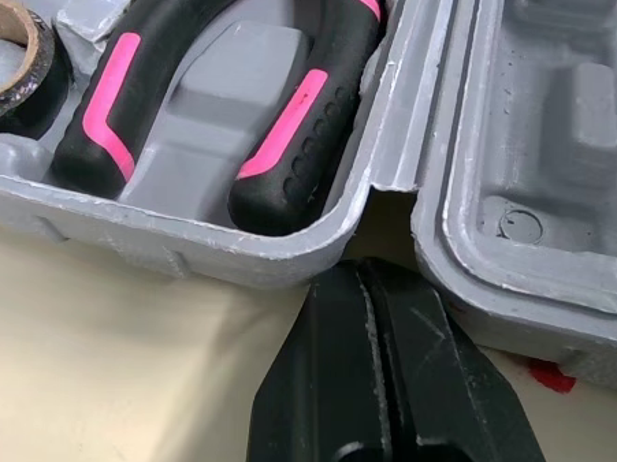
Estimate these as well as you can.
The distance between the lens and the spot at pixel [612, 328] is 6.8cm.
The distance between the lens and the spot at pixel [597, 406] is 8.5cm.
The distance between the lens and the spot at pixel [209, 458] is 8.3cm.
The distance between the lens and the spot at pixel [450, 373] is 6.4cm.
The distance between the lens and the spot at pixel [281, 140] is 8.9cm.
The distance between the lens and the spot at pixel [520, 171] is 10.0cm.
